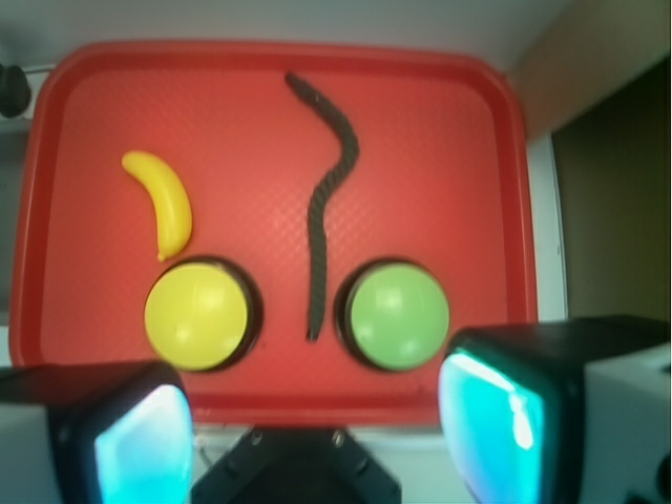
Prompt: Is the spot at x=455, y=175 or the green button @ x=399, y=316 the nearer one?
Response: The green button @ x=399, y=316

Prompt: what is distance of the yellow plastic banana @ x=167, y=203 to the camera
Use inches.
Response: Around 10.0 in

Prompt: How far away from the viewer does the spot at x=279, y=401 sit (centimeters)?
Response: Around 25.7 cm

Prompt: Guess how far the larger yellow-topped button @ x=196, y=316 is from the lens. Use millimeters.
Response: Around 232 mm

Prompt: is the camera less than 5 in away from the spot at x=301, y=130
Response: Nope

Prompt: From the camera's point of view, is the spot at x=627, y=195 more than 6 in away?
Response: Yep

